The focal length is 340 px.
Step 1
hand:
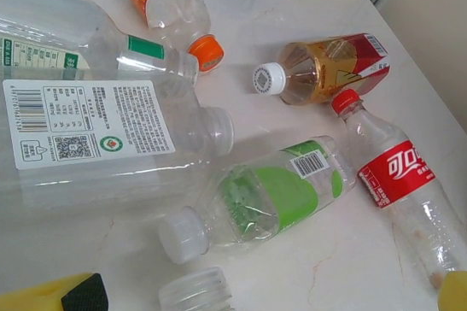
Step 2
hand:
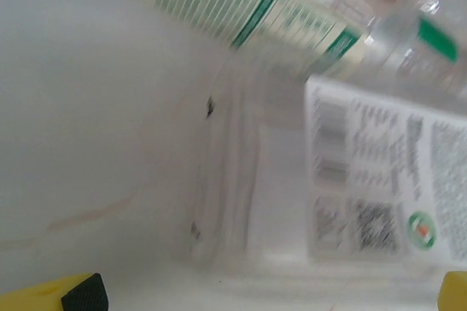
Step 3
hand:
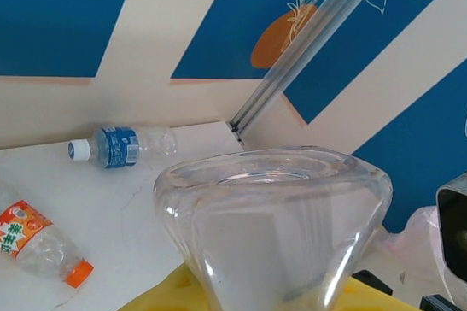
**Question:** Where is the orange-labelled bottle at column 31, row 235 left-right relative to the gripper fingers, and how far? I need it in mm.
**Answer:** 258 millimetres to the left to line up with the orange-labelled bottle at column 31, row 235.

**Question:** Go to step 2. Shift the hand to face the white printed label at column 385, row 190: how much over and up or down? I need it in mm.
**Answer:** Translate 38 millimetres to the right and 15 millimetres up.

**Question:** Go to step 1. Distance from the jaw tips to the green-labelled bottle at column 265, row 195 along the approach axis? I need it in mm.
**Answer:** It's 124 millimetres.

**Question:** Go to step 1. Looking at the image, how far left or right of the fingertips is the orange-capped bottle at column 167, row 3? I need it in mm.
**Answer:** Looks like 90 millimetres to the left.

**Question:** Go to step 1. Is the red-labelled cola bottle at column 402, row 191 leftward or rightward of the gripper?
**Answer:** Confirmed: right.

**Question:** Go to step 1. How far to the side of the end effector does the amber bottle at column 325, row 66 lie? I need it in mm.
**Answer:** It's 55 millimetres to the right.

